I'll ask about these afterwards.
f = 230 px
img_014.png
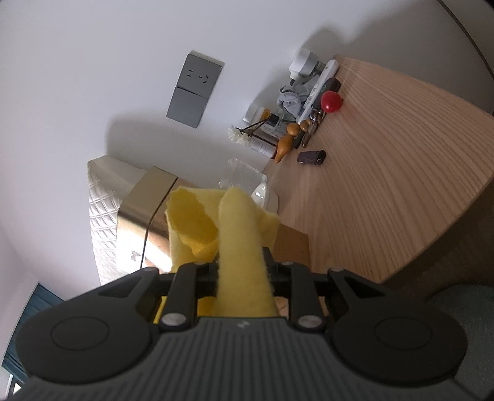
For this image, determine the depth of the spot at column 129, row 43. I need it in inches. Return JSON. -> {"estimate_in": 17.2}
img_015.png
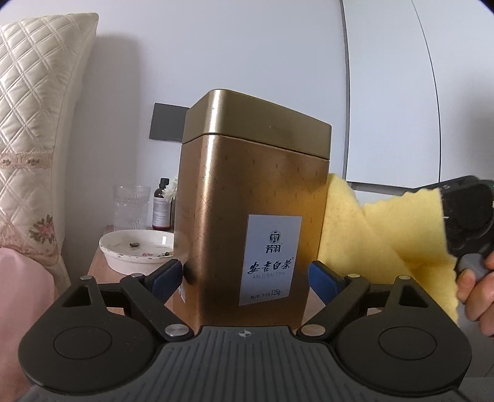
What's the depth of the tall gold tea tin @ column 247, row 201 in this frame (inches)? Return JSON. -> {"estimate_in": 4.8}
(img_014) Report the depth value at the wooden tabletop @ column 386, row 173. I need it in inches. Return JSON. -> {"estimate_in": 6.5}
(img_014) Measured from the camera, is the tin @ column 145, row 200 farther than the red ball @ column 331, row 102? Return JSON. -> {"estimate": false}
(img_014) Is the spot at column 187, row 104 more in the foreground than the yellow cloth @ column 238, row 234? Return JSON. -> {"estimate": false}
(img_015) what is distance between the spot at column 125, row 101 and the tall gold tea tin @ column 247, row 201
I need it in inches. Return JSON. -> {"estimate_in": 32.4}
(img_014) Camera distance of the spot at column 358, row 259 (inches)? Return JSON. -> {"estimate_in": 6.3}
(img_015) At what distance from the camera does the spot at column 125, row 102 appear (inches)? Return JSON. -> {"estimate_in": 27.3}
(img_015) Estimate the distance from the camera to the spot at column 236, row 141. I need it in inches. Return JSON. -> {"estimate_in": 4.5}
